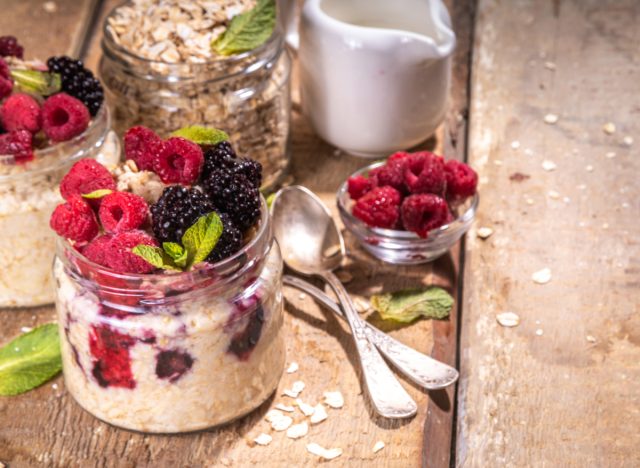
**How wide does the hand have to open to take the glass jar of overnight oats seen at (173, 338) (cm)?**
Best guess: 8.6 cm.

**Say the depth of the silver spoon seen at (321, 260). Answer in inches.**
I'd say 28.0 in.

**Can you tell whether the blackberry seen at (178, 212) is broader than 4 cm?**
No

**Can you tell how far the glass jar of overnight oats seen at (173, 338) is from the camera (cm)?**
Somewhere near 59.8 cm.

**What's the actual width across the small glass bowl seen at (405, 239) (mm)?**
It measures about 54 mm.

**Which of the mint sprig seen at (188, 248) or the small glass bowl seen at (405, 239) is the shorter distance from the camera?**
The mint sprig.

